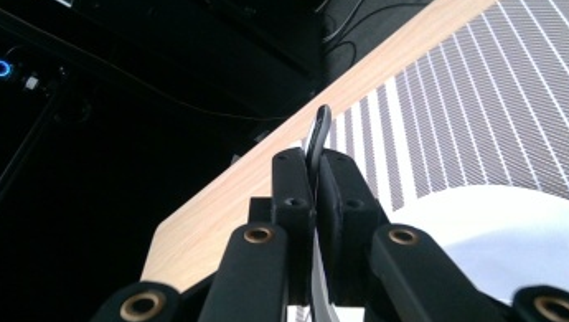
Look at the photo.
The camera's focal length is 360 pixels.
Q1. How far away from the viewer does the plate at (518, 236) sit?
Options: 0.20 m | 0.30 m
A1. 0.20 m

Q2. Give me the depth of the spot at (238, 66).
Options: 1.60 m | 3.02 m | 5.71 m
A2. 1.60 m

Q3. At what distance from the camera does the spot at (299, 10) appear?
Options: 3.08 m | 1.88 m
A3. 1.88 m

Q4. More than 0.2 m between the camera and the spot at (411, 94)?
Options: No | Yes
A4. Yes

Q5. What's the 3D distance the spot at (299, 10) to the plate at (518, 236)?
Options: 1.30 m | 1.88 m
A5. 1.88 m

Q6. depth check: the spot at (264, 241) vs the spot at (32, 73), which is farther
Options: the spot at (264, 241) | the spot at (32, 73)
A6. the spot at (32, 73)

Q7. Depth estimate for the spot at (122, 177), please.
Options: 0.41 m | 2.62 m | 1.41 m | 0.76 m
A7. 1.41 m

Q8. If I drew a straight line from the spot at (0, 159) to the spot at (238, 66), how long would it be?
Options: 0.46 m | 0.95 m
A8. 0.95 m

